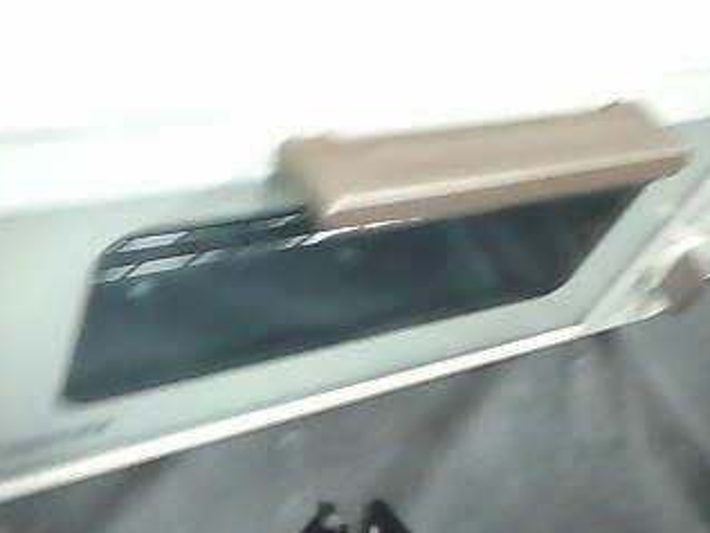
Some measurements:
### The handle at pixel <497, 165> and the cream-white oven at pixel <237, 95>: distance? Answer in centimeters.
7.8 cm

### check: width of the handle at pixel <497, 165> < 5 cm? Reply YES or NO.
YES

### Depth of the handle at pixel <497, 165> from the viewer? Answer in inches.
11.0 in

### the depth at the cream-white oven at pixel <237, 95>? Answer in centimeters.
24.1 cm

